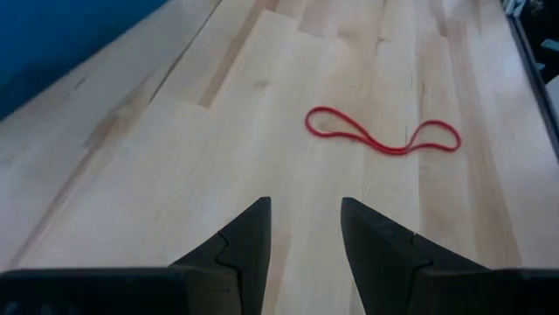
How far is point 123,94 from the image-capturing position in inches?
8.59

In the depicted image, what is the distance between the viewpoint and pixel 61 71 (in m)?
0.212

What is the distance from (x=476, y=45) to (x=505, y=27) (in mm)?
84

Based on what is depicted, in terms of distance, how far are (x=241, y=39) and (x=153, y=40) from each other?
8.0 cm

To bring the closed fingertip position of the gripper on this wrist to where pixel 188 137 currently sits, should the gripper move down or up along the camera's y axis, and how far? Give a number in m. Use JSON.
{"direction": "up", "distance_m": 0.036}

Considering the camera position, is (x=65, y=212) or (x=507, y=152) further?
(x=507, y=152)

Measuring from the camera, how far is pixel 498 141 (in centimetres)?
26.4

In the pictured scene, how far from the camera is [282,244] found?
0.592ft

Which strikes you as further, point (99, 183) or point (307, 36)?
point (307, 36)

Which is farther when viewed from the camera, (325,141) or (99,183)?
(325,141)

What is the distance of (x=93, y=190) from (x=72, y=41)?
117 mm

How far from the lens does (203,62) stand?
0.251m

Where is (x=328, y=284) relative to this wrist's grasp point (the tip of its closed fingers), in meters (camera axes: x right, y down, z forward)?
(0.019, 0.057, 0.063)

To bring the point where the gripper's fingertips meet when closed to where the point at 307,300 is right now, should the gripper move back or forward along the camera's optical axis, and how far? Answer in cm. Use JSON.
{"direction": "forward", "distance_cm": 5.6}

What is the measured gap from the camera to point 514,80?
0.322 metres

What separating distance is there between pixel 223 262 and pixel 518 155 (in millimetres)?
307

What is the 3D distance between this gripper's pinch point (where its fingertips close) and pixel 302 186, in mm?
94

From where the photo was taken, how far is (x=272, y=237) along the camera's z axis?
0.182m

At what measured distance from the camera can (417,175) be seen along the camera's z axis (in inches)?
8.93

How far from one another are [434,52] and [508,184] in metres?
0.168

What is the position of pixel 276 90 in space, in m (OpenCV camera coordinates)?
(-0.005, -0.061, 0.249)

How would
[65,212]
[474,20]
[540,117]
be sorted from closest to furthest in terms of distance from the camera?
[65,212]
[540,117]
[474,20]

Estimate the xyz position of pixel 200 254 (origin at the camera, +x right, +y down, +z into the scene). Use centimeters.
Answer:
(-1.8, 2.1, 6.3)

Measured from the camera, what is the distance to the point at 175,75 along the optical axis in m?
0.237

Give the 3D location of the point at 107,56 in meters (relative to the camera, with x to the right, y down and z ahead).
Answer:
(-0.146, -0.087, 0.235)

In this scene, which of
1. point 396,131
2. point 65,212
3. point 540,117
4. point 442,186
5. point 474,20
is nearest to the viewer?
point 65,212

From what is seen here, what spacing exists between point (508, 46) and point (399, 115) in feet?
0.763
